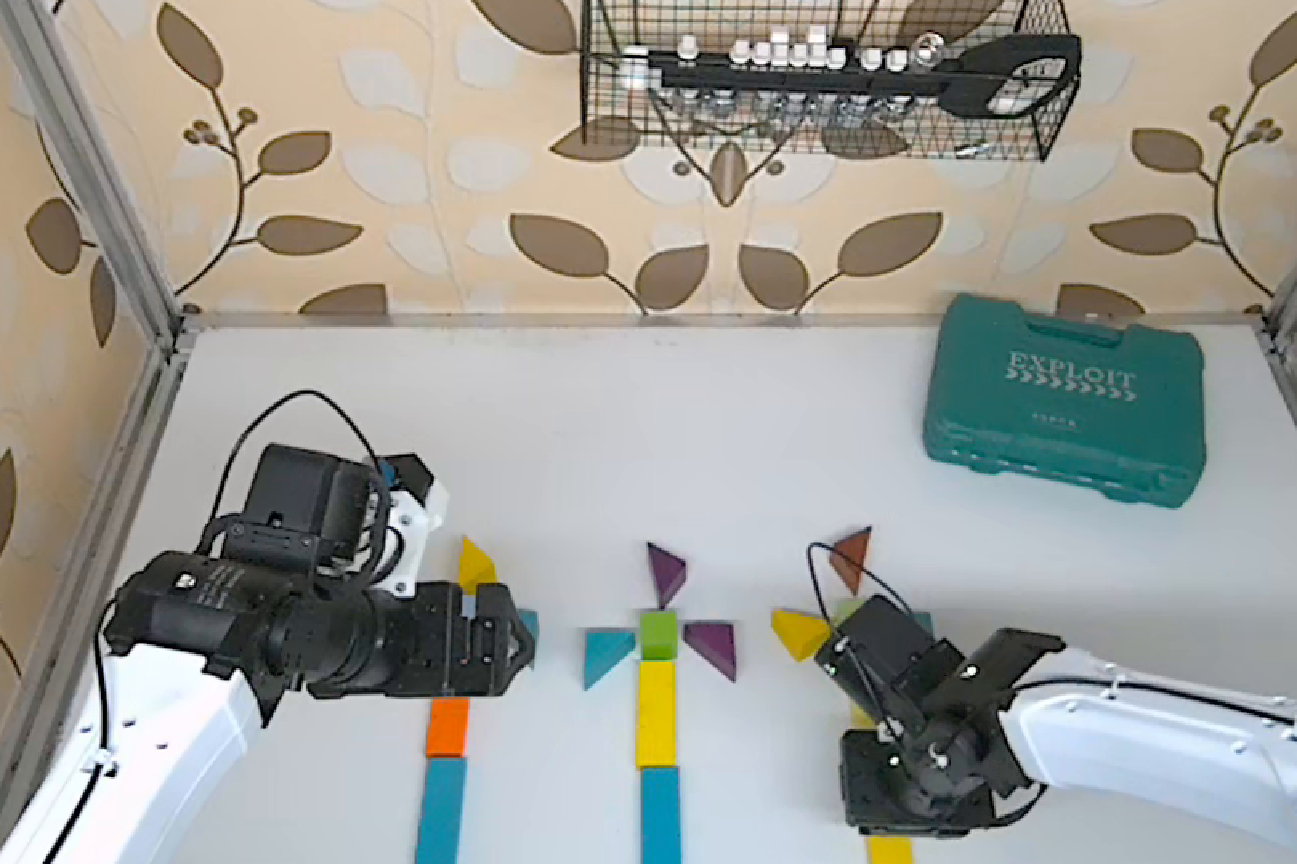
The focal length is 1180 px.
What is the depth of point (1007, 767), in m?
0.644
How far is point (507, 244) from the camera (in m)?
1.189
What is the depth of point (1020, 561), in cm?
105.7
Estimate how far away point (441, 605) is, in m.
0.691
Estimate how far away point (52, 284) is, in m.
1.080
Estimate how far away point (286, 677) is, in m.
0.552
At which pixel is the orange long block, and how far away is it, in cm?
(449, 723), 94.9 cm
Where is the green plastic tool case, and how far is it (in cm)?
(1010, 391), 110.9 cm
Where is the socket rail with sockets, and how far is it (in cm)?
(1004, 74), 83.7 cm
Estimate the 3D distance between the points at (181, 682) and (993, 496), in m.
0.776
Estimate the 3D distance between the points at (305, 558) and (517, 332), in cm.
64.8
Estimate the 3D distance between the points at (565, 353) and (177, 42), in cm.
45.6
